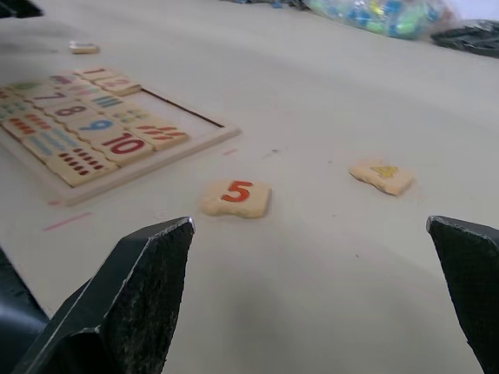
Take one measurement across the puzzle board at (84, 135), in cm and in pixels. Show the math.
Real size ≈ 13.3 cm
Endpoints: (9, 151), (199, 111)
Size in pixels = √((199 - 9)² + (151 - 111)²) = 194 px
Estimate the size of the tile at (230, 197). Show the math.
Real size ≈ 3.7 cm
Endpoints: (203, 196), (268, 200)
Size in pixels = √((268 - 203)² + (200 - 196)²) = 65 px
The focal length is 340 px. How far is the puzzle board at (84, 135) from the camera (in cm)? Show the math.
Distance = focal length · real size / size in pixels = 340 · 13.3 / 194 = 23.3 cm
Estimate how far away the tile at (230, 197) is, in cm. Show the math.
Distance = focal length · real size / size in pixels = 340 · 3.7 / 65 = 19.4 cm
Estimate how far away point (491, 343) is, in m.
0.07
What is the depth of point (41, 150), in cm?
21.3
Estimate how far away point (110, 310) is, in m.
0.06
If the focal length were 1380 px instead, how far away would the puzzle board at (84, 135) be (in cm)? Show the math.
Distance = focal length · real size / size in pixels = 1380 · 13.3 / 194 = 94.6 cm
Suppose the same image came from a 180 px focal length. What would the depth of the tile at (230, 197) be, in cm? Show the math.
Distance = focal length · real size / size in pixels = 180 · 3.7 / 65 = 10.2 cm
